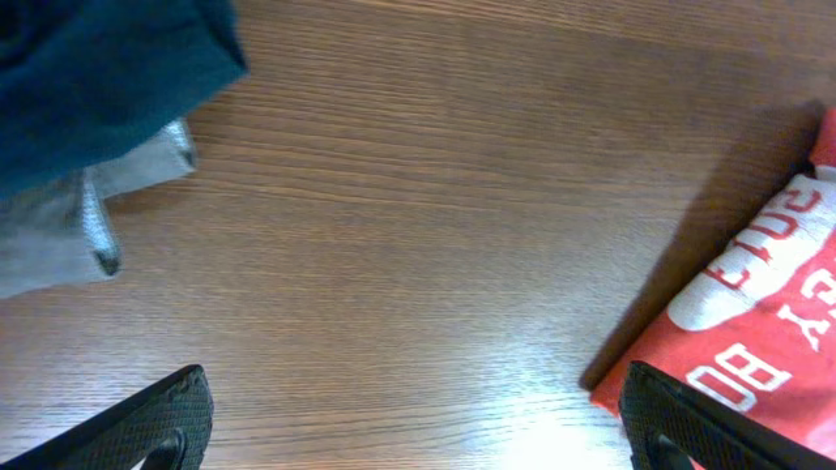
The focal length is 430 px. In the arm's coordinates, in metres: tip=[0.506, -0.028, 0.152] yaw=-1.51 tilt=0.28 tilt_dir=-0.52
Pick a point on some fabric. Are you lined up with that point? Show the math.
Fabric: at (741, 337)
Spot straight below the gripper: (375, 232)
Offset right in the picture ≈ 0.228 m
Offset up in the picture ≈ -0.064 m
Picture right, in the arm's axes = (cos(yaw), sin(yaw)) = (cos(-1.51), sin(-1.51)) = (0.061, -0.998)
Picture up, in the arm's axes = (-sin(yaw), cos(yaw)) = (0.998, 0.061)
Move = offset right · picture right + offset up · picture up = 0.228 · (0.061, -0.998) + (-0.064) · (0.998, 0.061) = (-0.050, -0.231) m
New position = tip + move = (0.506, -0.028) + (-0.050, -0.231) = (0.456, -0.259) m
Length of the move = √((-0.050)² + (-0.231)²) = 0.236 m
Lined up (within 0.02 m)? 0.236 ≥ 0.02, so no
